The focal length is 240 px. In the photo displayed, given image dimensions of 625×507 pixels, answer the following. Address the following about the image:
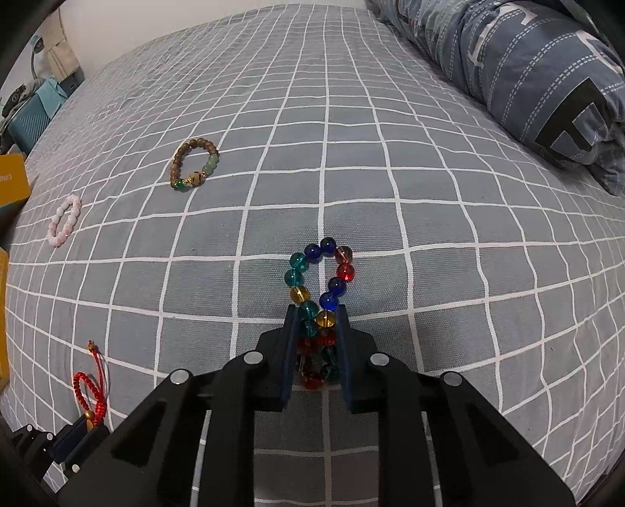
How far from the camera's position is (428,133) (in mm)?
198

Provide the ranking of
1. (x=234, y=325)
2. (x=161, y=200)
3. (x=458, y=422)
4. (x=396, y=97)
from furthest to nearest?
1. (x=396, y=97)
2. (x=161, y=200)
3. (x=234, y=325)
4. (x=458, y=422)

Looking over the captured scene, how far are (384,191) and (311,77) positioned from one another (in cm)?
25.6

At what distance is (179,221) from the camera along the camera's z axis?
15.0cm

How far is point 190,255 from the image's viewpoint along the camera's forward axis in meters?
0.138

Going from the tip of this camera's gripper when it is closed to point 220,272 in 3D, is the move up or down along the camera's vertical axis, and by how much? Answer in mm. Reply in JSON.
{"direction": "up", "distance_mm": 25}

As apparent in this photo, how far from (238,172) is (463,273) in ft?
0.566

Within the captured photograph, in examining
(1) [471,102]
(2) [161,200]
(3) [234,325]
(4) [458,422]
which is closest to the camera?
(4) [458,422]

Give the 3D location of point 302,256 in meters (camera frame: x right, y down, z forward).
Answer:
(-0.009, 0.001, 0.132)

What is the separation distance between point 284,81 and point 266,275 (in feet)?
0.965

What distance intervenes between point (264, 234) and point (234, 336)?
0.205 feet

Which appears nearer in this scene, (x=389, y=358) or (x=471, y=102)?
(x=389, y=358)

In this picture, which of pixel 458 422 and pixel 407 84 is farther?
pixel 407 84

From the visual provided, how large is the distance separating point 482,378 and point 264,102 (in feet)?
1.063

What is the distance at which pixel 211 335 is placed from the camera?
0.117 metres

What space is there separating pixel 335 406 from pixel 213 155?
202 mm

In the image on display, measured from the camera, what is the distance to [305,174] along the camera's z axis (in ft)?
0.549

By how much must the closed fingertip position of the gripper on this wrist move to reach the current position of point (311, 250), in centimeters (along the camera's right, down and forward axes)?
(-0.6, -3.8, 0.3)

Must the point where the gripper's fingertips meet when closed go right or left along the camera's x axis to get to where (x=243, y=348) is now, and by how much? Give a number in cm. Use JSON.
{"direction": "left", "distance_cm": 4.1}

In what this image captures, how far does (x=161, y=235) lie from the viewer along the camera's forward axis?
5.71 inches

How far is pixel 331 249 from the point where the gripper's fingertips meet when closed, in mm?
39

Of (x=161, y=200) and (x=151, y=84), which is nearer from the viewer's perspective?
(x=161, y=200)

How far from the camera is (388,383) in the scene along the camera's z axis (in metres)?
0.064

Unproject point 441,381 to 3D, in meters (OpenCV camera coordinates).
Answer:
(0.039, 0.041, 0.062)

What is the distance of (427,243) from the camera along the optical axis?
134 mm

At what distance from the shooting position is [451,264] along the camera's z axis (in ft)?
0.415

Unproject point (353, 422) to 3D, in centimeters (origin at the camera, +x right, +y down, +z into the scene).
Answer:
(1.7, 8.3, 9.6)
